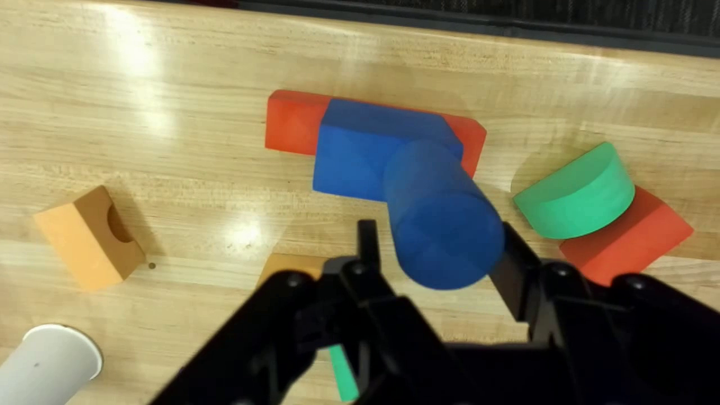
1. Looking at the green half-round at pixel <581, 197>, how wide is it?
Approx. 5.2 cm.
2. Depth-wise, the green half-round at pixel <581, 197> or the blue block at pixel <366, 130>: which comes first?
The blue block.
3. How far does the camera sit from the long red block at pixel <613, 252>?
Approx. 30.7 cm.
